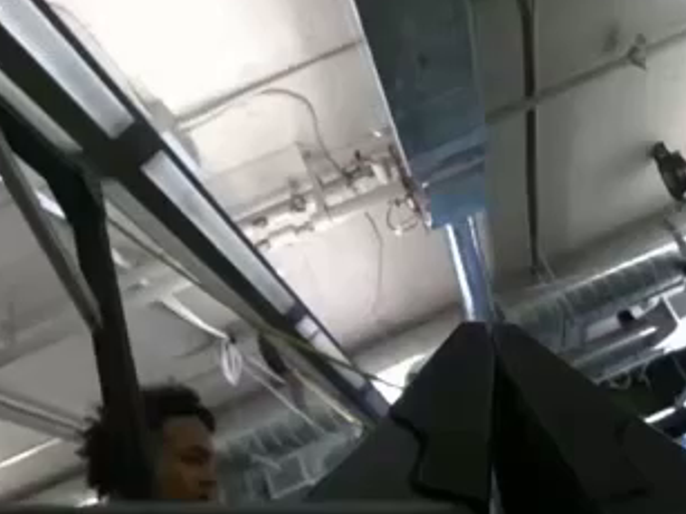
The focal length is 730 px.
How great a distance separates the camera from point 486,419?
0.241 feet

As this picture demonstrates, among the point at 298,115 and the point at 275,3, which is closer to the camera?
the point at 275,3

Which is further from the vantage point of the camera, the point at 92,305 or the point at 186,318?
the point at 186,318

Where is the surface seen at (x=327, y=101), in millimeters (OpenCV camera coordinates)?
(-39, -443, 2070)

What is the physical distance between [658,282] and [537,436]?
3.322 meters

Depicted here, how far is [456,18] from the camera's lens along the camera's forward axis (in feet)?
5.446

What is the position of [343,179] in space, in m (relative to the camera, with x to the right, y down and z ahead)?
(0.007, -0.244, 2.298)

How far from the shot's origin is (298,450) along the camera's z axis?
3.227 meters

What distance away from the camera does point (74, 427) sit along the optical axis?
3055mm

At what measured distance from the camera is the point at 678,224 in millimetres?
2947

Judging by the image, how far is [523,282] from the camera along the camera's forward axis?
3116 millimetres

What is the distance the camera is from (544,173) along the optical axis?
8.624 ft

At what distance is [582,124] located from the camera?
2476mm

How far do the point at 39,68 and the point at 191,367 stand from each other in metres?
1.795

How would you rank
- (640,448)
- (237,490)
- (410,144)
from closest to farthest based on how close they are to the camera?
(640,448) < (410,144) < (237,490)

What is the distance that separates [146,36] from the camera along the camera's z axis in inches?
69.65

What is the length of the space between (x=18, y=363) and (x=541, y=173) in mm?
1967

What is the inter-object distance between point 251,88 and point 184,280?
0.711 m

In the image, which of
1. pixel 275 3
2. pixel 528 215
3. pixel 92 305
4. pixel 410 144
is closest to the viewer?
pixel 92 305

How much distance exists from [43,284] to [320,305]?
3.200ft

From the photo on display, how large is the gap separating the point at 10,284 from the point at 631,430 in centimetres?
247.7

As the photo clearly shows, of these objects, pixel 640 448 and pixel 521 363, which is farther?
pixel 521 363

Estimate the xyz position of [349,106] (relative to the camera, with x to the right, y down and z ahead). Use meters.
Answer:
(0.025, -0.439, 2.107)
